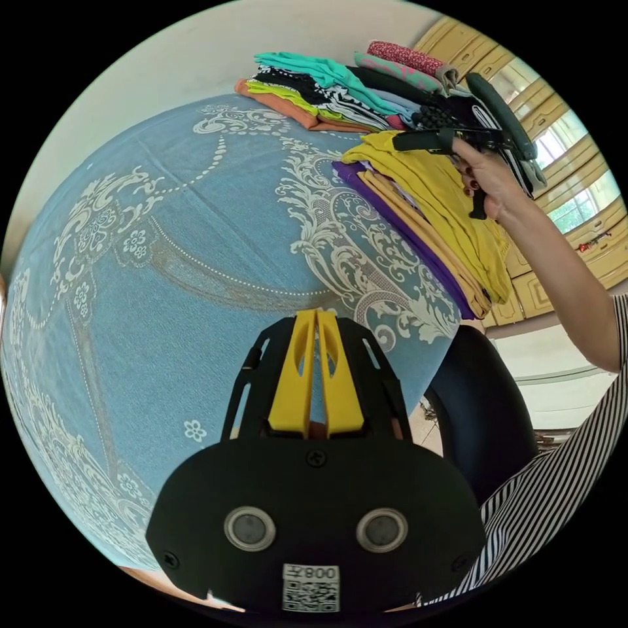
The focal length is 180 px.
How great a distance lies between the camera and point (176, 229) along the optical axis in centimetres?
21.4

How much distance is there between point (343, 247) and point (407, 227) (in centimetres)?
16.2

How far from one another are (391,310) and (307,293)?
5.39 inches

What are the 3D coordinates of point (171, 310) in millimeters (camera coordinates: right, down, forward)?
(-188, -11, 193)

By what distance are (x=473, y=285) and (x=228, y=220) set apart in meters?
0.484

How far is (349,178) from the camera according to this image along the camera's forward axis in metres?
0.316

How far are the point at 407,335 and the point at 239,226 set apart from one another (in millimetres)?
315

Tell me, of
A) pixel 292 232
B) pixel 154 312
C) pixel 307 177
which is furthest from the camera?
pixel 307 177

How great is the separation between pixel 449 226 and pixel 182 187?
50.9 cm

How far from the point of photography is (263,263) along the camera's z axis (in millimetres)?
243

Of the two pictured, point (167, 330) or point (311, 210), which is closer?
point (167, 330)

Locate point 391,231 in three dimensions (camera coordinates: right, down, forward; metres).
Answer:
(0.150, -0.176, 0.331)

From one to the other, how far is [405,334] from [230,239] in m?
0.307

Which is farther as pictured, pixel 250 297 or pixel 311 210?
pixel 311 210

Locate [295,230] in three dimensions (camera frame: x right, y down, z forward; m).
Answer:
(-0.035, -0.138, 0.269)

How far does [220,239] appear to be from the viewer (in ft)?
0.760

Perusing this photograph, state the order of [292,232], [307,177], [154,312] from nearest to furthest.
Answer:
[154,312] < [292,232] < [307,177]

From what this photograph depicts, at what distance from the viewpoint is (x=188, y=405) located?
0.578ft

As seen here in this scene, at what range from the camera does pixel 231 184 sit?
257mm

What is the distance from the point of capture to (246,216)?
9.89 inches

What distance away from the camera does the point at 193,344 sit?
194 millimetres

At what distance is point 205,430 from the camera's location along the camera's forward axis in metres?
0.175
